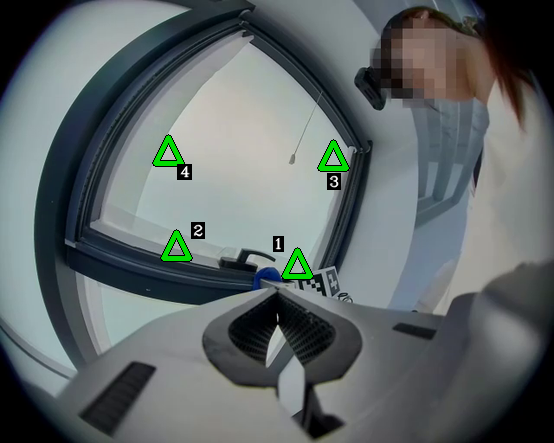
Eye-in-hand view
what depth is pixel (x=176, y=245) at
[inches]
Approx. 11.0 inches
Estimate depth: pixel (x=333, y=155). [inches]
Approx. 21.7 inches
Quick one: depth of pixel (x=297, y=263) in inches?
Approx. 21.0 inches
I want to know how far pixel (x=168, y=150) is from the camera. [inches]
Approx. 9.0 inches
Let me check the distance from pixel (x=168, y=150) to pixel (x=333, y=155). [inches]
Approx. 25.0 inches
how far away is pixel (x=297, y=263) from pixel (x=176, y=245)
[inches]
Approx. 17.4 inches
